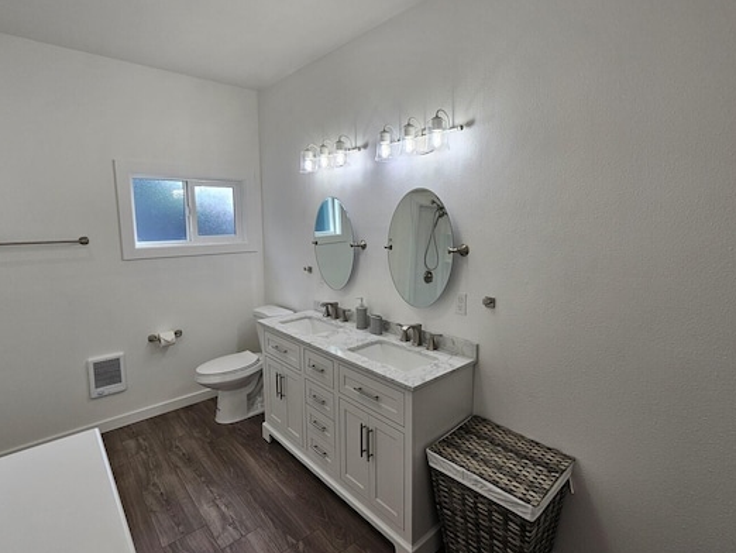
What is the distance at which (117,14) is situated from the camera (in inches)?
81.3

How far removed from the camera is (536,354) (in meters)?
1.57

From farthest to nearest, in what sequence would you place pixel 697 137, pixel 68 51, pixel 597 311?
pixel 68 51 > pixel 597 311 > pixel 697 137

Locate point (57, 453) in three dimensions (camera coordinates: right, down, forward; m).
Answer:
(-0.92, 0.52, 1.19)

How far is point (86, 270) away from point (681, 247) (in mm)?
3404

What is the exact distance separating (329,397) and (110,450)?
1713 mm

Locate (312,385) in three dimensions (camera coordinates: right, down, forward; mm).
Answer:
(-312, 627, 2171)

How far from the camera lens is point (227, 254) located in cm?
332

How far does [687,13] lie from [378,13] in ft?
4.91

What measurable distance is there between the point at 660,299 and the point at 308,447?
2.00 meters

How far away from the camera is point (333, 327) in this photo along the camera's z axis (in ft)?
8.43

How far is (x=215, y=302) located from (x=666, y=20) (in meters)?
3.37

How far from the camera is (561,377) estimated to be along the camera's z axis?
150 centimetres

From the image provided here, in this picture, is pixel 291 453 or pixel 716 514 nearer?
pixel 716 514

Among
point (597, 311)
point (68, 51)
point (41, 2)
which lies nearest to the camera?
point (597, 311)

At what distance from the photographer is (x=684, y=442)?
120cm

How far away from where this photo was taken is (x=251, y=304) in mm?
3519

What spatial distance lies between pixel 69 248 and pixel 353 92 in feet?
7.25

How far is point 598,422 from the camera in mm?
1407

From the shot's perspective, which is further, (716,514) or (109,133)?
(109,133)

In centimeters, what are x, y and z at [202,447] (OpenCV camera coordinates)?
(-112, 117, 265)

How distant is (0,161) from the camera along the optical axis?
2.34m

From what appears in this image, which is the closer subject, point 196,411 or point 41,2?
point 41,2
